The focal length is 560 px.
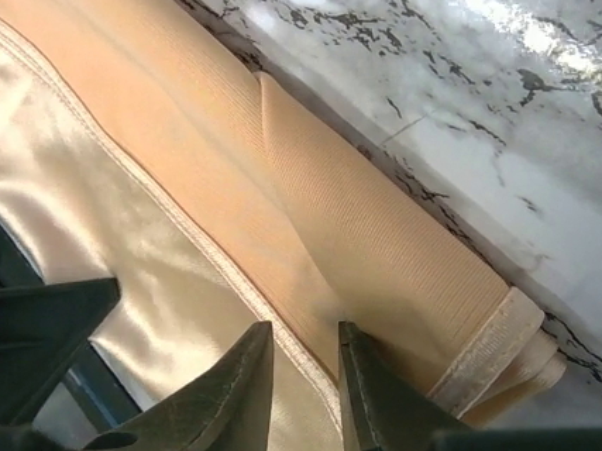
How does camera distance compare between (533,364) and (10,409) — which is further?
(10,409)

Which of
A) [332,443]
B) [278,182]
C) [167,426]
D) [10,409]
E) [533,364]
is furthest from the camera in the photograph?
[10,409]

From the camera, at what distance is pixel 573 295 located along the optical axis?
0.326ft

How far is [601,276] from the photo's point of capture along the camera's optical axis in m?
0.09

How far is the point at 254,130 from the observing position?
138 mm

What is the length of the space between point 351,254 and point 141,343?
15.6cm

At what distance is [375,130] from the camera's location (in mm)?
119

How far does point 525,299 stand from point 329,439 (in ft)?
0.33

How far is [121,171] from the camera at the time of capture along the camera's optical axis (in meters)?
0.21

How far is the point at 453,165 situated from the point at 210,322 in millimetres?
128

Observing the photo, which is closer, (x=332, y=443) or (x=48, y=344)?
(x=332, y=443)

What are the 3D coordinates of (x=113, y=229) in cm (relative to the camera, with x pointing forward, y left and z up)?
(23.0, 7.6, -0.2)

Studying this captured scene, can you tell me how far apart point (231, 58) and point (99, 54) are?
6.1 centimetres

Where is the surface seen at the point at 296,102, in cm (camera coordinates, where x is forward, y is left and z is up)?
(13.1, 0.1, 2.9)

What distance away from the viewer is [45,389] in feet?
0.78

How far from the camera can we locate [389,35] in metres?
0.11

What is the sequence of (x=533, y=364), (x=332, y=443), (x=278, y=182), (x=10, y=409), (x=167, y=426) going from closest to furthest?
1. (x=167, y=426)
2. (x=533, y=364)
3. (x=278, y=182)
4. (x=332, y=443)
5. (x=10, y=409)

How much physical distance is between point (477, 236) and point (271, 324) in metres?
0.07

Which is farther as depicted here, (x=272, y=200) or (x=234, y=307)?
(x=234, y=307)

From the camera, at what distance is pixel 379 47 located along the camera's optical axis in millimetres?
110

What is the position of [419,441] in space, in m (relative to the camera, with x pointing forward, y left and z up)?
(0.070, -0.015, -0.028)

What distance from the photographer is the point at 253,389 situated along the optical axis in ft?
0.36

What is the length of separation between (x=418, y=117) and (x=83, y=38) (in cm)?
12.1
